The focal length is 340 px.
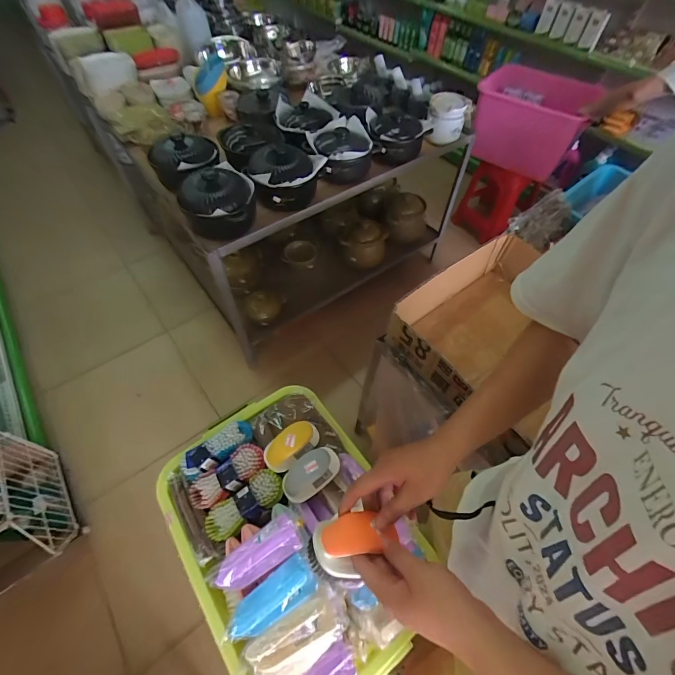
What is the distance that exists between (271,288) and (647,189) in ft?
4.923

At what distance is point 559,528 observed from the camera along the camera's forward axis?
0.285 metres

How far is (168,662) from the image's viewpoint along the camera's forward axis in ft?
3.602

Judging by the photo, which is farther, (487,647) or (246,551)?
(246,551)

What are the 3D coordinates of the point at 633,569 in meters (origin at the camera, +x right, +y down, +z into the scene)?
(0.185, 0.145, 0.215)

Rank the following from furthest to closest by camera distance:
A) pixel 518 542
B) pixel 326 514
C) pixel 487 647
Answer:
pixel 326 514
pixel 518 542
pixel 487 647

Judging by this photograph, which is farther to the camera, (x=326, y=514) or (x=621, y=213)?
(x=326, y=514)

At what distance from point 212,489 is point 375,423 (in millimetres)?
686

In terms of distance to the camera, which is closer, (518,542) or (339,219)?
(518,542)

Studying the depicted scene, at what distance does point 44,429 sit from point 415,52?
2770 mm

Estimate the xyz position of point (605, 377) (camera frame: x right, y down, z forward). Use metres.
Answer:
(0.199, 0.030, 0.255)

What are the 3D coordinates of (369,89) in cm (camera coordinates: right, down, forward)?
(13.5, -103.2, 143.4)

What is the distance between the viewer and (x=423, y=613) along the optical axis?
31.3 centimetres

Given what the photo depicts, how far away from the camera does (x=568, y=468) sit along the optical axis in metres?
0.280

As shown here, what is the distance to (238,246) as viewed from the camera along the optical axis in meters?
1.106

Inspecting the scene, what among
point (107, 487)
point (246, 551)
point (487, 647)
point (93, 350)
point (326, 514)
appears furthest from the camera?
point (93, 350)

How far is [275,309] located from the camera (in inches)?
61.45

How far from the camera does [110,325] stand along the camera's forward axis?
6.090 feet

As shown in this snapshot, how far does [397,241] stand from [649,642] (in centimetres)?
165.9

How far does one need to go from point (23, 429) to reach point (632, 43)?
10.366 ft

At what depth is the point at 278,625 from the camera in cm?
50.5

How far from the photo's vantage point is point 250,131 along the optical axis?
1.316 m

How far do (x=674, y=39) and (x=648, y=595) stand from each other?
2.199 m
